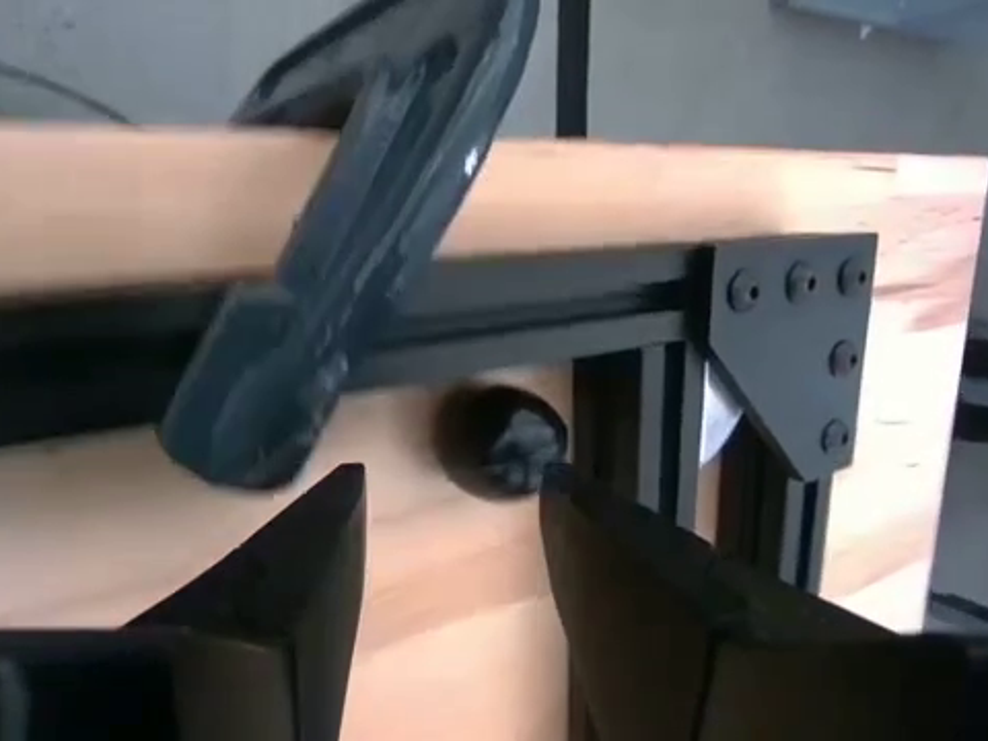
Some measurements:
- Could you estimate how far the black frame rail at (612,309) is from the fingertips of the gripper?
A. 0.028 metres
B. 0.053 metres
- B
